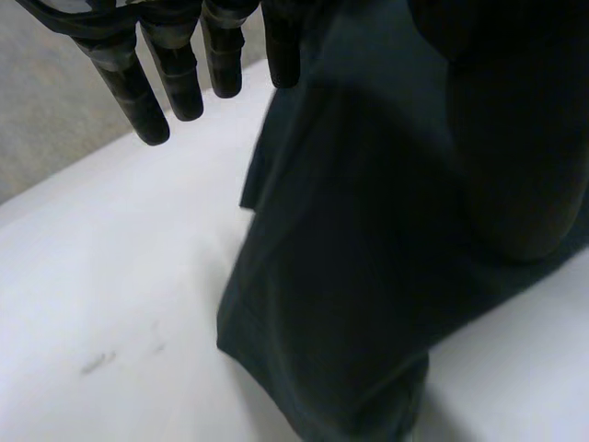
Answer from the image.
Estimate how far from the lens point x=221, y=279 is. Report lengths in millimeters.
260 mm
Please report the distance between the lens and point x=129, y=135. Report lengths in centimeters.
69.0 cm
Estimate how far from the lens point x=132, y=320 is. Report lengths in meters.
0.262 m
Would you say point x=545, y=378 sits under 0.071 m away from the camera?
no
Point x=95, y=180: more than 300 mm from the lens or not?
yes
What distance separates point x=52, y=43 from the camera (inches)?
23.6 in
